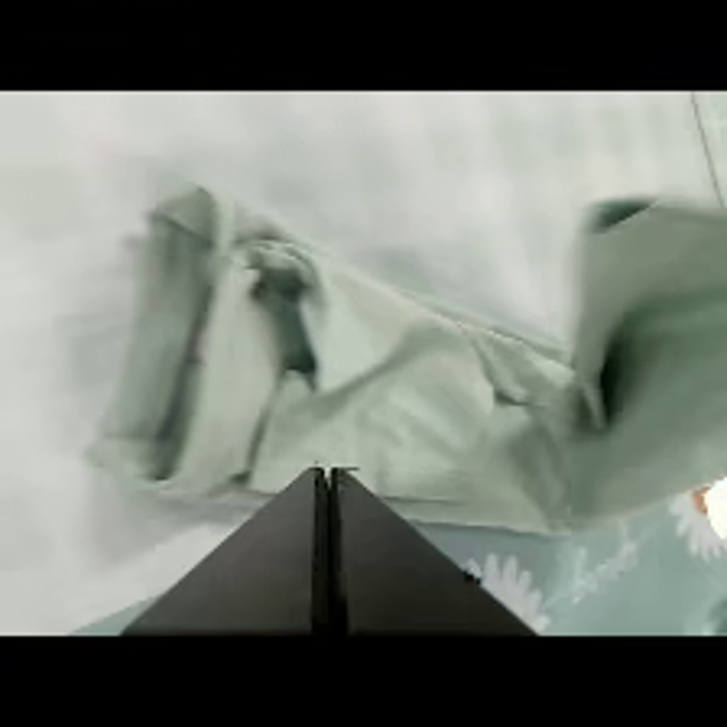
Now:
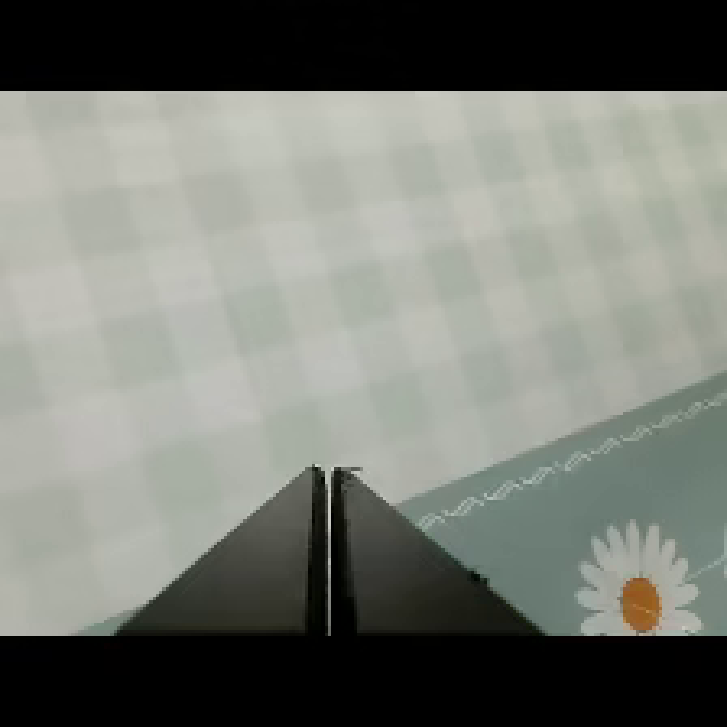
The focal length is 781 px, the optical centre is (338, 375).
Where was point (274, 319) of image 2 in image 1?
[115, 345]
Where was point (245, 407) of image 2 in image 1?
[76, 449]
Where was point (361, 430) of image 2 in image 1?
[213, 470]
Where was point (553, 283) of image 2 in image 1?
[425, 304]
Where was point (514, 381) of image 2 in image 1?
[380, 411]
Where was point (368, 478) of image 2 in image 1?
[218, 525]
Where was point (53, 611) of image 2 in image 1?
out of view
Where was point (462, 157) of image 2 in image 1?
[337, 161]
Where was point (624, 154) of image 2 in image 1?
[503, 166]
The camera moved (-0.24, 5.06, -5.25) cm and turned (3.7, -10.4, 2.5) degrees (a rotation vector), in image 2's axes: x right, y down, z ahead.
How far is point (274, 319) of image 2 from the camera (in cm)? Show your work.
Same point in image 1: (115, 345)
Lens distortion: small
Without the rotation = (115, 345) rotated by (-3.7, 10.4, -2.5) degrees = (262, 402)
Parallax in y = 402 - 319 = 83 px
Pixels from centre = 402 - 375 = 27 px
Depth = (focal length * move down - pixels from centre * move ahead) / parallax = (781 * 5.06 - 27 * (-5.25)) / 83 = (3951.86 - (-141.75)) / 83 = 4093.61 / 83 = 49.3 cm
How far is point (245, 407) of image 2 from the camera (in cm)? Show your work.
Same point in image 1: (76, 449)
Lens distortion: small
Without the rotation = (76, 449) rotated by (-3.7, 10.4, -2.5) degrees = (229, 504)
Parallax in y = 504 - 407 = 97 px
Pixels from centre = 504 - 375 = 129 px
Depth = (focal length * move down - pixels from centre * move ahead) / parallax = (781 * 5.06 - 129 * (-5.25)) / 97 = (3951.86 - (-677.25)) / 97 = 4629.11 / 97 = 47.7 cm
